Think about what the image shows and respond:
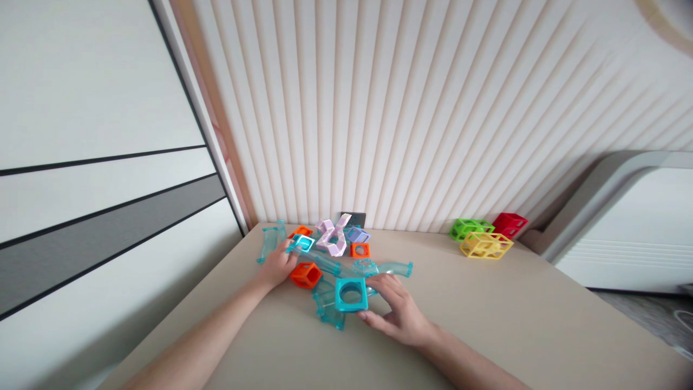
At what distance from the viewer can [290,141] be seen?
45.7 cm

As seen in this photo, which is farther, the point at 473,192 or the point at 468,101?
the point at 473,192

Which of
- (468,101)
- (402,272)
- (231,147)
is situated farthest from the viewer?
(231,147)

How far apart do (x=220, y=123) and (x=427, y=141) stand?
54.1 centimetres

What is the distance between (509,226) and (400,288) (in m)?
0.50

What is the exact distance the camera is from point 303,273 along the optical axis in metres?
0.37

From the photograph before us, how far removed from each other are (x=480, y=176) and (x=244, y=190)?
74.2 cm

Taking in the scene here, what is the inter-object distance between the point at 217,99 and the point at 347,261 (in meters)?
0.64

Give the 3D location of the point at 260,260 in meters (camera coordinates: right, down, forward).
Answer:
(-0.215, 0.248, 0.446)

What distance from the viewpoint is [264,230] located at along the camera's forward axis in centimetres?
56.2

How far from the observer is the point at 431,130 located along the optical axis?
1.361ft

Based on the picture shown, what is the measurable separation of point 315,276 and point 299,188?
1.066ft

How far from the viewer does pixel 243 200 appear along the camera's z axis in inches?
23.80

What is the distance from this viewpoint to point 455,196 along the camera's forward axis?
52.7 cm

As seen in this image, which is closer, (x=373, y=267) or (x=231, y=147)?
(x=373, y=267)

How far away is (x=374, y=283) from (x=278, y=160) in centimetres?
45.6

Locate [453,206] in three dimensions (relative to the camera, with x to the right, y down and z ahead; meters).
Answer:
(0.364, 0.073, 0.549)

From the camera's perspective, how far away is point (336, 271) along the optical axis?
39.4 centimetres

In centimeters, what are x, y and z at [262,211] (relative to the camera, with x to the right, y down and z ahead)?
(-29.5, 10.9, 62.9)

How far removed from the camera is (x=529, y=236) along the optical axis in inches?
22.79

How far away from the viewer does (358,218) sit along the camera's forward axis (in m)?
0.60

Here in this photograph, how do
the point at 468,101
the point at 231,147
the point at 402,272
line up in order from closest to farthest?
the point at 468,101 < the point at 402,272 < the point at 231,147

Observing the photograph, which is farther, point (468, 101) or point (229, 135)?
point (229, 135)
